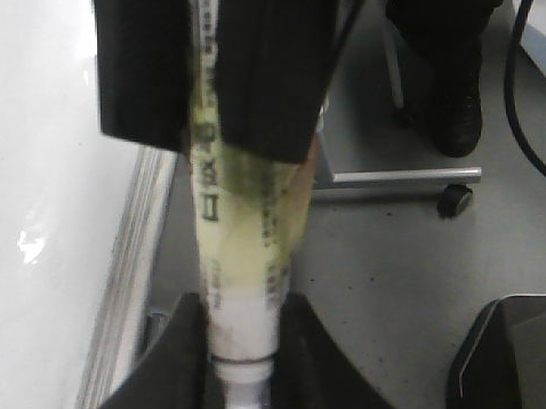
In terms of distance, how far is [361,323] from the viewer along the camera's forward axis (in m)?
1.053

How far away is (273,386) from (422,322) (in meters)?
0.980

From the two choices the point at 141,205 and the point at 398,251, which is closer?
the point at 141,205

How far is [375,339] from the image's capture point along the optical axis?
3.389 feet

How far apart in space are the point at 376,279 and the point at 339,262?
77 mm

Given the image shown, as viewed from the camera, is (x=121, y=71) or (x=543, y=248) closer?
(x=121, y=71)

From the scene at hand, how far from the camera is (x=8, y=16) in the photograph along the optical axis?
0.253m

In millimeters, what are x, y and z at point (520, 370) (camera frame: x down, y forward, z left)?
(211, 756, -314)

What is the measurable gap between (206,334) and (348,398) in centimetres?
2.9

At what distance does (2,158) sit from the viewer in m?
0.230

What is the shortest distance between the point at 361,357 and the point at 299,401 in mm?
983

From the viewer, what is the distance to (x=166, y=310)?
0.801 ft

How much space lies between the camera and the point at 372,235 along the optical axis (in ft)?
3.719

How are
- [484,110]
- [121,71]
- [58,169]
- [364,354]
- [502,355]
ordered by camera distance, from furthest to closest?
[484,110] → [364,354] → [502,355] → [58,169] → [121,71]

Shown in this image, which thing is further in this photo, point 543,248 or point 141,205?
point 543,248

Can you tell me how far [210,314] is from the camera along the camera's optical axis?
0.099m

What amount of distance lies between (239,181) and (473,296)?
3.392 ft

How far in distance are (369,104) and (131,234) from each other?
1.089m

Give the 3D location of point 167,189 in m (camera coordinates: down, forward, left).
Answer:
(-0.007, 0.264, 0.050)

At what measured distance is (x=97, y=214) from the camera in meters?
0.246

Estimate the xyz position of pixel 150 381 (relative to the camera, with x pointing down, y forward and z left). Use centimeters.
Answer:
(2.5, 8.0, 1.7)

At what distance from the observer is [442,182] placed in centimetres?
114.5

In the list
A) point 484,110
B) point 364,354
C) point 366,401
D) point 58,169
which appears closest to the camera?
point 366,401
